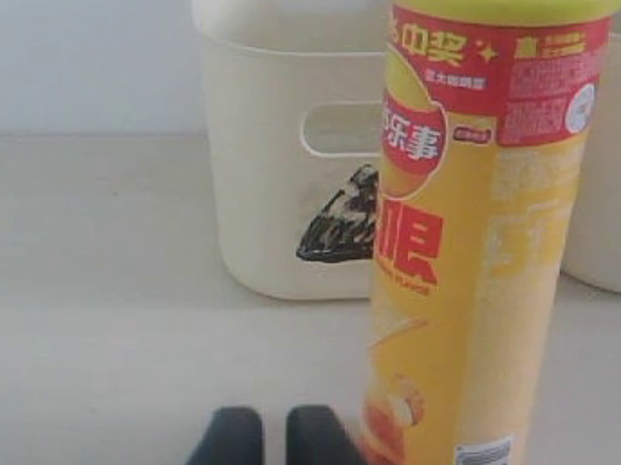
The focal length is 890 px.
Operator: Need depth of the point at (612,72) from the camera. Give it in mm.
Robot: The distance from the camera to the point at (612,72) is 433 mm.
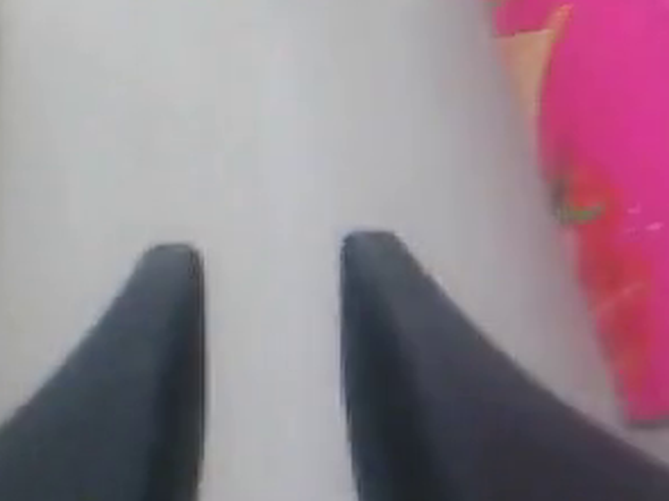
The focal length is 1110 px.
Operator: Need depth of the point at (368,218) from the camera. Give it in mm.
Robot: The distance from the camera to the point at (368,218) is 343 mm.
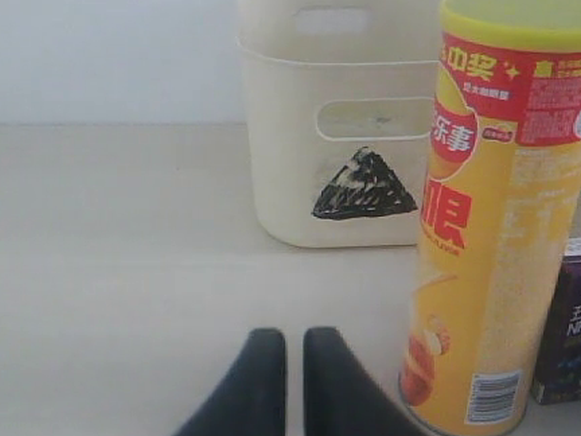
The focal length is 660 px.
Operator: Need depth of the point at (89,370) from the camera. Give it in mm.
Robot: The distance from the camera to the point at (89,370) is 380 mm.
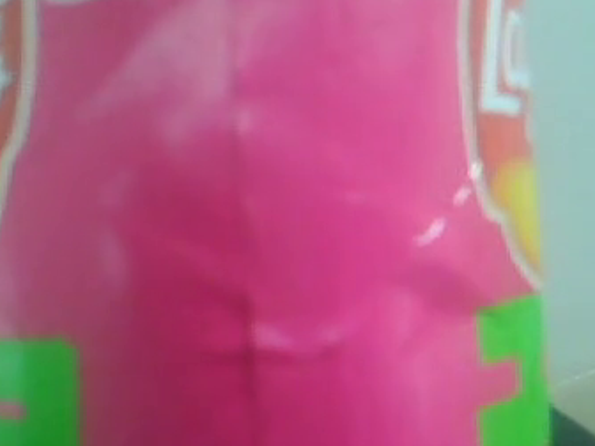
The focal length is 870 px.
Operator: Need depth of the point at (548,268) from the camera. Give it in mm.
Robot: The distance from the camera to the point at (548,268) is 292 mm.
